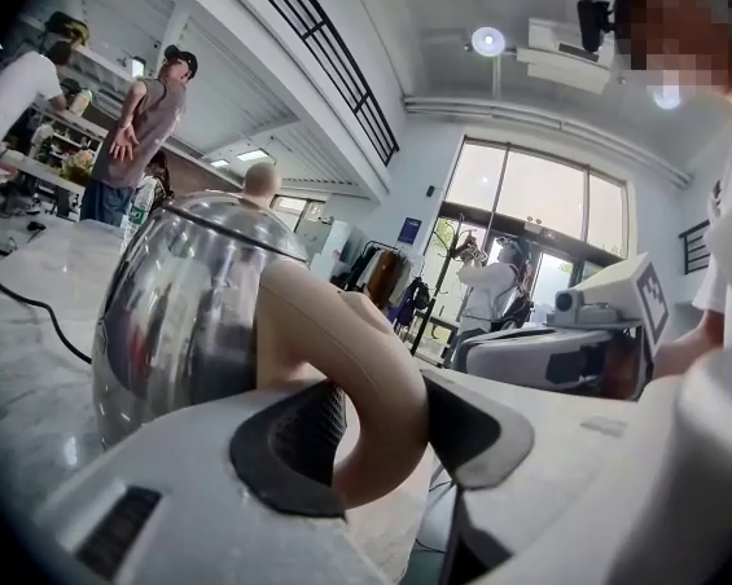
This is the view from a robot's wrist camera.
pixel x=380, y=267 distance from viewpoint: 2.88 m
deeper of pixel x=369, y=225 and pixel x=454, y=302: pixel x=369, y=225
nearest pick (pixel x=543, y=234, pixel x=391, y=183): pixel x=543, y=234
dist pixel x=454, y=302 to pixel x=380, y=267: 1.33 m
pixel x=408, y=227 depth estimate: 3.17 m
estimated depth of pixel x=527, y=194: 2.55 m
